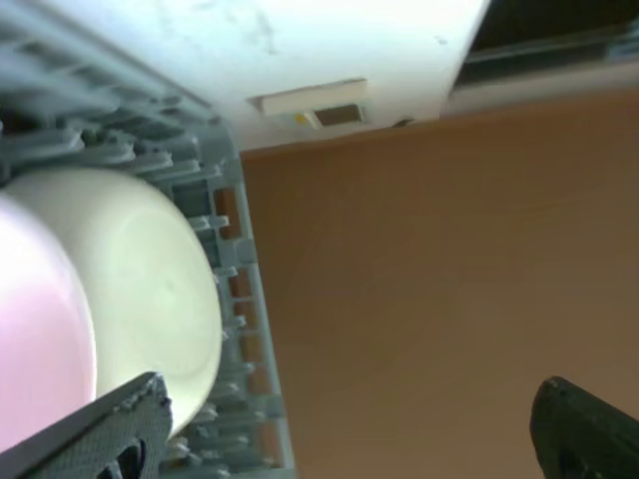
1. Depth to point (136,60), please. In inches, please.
Roughly 13.9 in
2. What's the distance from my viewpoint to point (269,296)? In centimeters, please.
Roughly 74.8 cm
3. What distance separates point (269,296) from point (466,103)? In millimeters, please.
Roughly 461 mm
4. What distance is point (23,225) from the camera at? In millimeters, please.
Roughly 230 mm
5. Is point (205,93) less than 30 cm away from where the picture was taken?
No
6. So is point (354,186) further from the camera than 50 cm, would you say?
Yes
